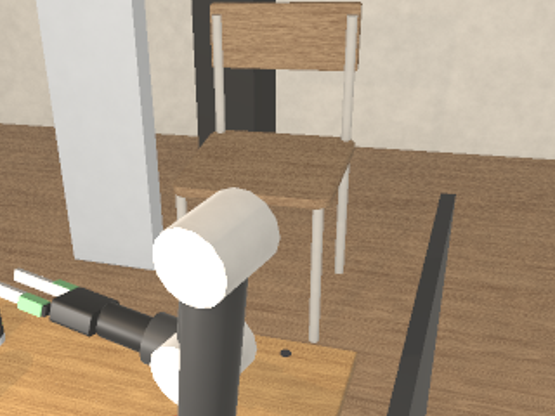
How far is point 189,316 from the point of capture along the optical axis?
0.852m

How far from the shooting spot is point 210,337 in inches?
33.71

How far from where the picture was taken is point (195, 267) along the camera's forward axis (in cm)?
79.7

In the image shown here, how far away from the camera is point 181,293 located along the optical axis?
822mm

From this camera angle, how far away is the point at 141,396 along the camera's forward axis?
129.4 cm

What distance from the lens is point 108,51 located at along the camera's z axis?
95.34 inches

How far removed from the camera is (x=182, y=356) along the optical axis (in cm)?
89.2

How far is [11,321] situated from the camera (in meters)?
1.470

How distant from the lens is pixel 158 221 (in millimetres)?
2733
